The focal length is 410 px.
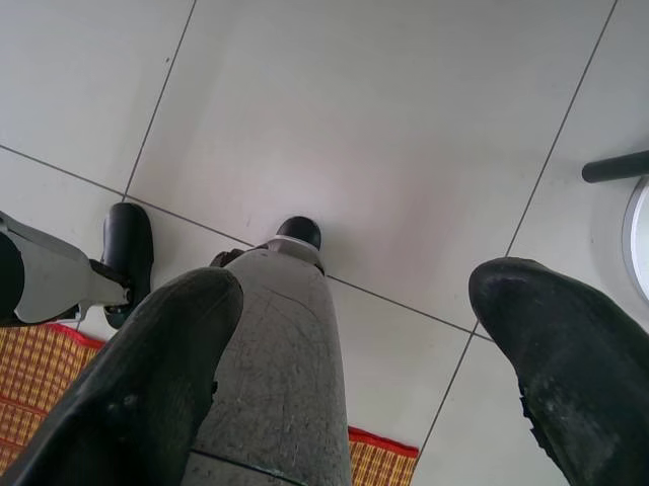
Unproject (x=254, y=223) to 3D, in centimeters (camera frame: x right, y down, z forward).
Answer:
(-10.4, -2.1, 60.0)

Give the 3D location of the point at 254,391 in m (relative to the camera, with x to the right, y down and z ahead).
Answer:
(-0.018, 0.038, 0.101)

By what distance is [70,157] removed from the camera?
60.1 centimetres

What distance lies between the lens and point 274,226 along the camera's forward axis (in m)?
0.602

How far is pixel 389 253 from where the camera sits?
23.85 inches

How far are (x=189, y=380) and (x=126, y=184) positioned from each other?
0.603 meters

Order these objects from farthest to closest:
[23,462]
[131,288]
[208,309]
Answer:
[131,288], [208,309], [23,462]

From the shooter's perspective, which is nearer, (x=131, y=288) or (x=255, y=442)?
(x=255, y=442)

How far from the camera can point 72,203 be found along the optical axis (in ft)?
1.965

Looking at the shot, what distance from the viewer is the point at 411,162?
60.0 cm

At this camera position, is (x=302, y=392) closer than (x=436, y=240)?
Yes

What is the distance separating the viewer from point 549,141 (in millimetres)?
591

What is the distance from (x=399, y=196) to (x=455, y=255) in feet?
0.394

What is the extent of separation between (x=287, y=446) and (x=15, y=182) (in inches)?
26.95

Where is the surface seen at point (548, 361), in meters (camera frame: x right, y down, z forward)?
(0.040, 0.023, 0.073)

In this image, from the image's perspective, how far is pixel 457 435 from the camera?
620 millimetres

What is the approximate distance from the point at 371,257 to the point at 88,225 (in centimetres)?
42.0

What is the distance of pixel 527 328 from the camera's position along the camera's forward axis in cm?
7.9

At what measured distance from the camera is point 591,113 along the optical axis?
0.592 metres

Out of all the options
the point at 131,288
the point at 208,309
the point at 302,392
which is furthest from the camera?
the point at 131,288

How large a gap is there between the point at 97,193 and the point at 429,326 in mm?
530

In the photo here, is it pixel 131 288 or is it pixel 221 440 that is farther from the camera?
pixel 131 288
